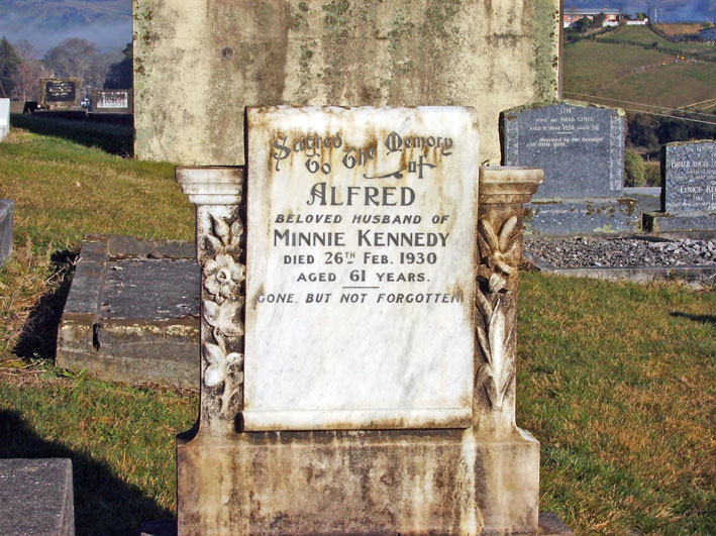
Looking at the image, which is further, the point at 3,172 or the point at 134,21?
the point at 134,21

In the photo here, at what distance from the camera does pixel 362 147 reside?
10.6 ft

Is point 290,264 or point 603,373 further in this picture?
point 603,373

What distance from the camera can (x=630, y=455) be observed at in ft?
15.4

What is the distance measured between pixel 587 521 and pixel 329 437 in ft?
4.60

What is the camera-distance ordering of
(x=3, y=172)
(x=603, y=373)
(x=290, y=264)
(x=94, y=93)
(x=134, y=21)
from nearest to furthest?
1. (x=290, y=264)
2. (x=603, y=373)
3. (x=3, y=172)
4. (x=134, y=21)
5. (x=94, y=93)

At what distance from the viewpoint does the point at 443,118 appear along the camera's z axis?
3.27m

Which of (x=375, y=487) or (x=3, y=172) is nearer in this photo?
(x=375, y=487)

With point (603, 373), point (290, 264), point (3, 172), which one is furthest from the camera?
point (3, 172)

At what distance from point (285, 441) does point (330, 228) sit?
782 mm

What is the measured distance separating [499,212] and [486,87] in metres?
13.3

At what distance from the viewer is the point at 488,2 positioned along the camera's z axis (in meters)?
15.9

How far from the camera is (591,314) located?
301 inches

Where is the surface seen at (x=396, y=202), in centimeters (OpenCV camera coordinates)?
(14, -23, 325)

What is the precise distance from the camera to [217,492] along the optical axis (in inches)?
128

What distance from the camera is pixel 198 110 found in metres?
15.7

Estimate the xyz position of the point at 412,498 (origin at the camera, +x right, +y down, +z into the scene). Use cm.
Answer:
(20, 84, 332)

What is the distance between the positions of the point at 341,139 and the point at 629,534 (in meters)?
2.15

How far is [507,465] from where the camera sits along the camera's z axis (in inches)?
132

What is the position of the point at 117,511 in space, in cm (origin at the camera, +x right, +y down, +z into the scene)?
(-102, 103, 389)

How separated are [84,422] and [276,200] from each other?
220 cm

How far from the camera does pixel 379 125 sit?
10.6 ft

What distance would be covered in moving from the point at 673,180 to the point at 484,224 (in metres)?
10.3
